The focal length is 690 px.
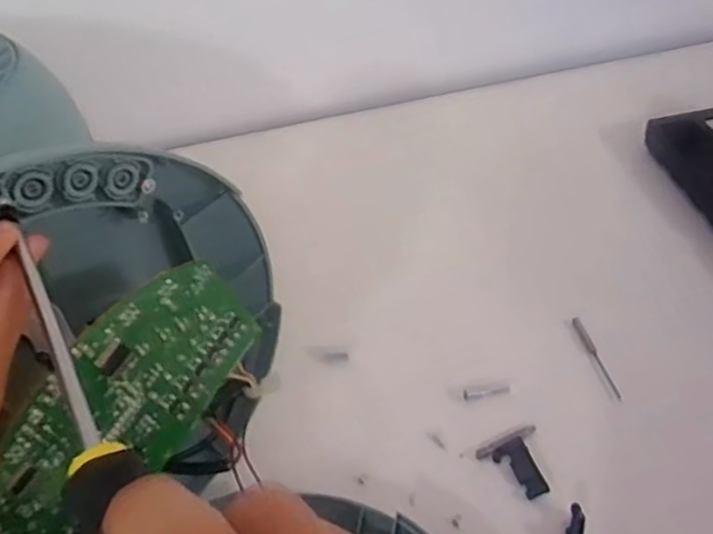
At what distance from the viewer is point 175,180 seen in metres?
0.360

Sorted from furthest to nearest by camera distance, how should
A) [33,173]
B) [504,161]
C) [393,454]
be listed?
[504,161] > [393,454] > [33,173]

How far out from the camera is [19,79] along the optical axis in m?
0.407

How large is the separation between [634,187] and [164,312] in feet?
1.592

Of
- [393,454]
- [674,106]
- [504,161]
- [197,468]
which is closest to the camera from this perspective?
[197,468]

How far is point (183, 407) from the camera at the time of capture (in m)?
0.334

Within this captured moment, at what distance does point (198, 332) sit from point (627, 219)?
0.428m

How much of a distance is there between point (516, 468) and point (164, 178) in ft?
0.968

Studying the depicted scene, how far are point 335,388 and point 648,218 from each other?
328 millimetres

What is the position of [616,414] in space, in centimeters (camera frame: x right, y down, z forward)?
(19.3, 11.0, 50.1)

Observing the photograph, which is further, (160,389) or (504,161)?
(504,161)

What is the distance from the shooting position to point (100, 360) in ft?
0.956

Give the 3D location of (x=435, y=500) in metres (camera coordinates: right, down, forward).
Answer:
(0.053, 0.152, 0.459)

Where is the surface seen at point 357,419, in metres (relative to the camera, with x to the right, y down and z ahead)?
(0.002, 0.108, 0.505)

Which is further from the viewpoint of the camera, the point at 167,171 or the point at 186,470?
the point at 186,470

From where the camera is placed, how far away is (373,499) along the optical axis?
46.0 cm

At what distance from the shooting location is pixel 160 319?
314 mm

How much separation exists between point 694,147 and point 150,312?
0.548 metres

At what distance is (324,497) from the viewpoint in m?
0.451

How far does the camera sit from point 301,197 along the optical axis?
620 mm

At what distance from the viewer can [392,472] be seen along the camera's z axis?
1.553 ft

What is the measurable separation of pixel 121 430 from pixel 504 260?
353 mm
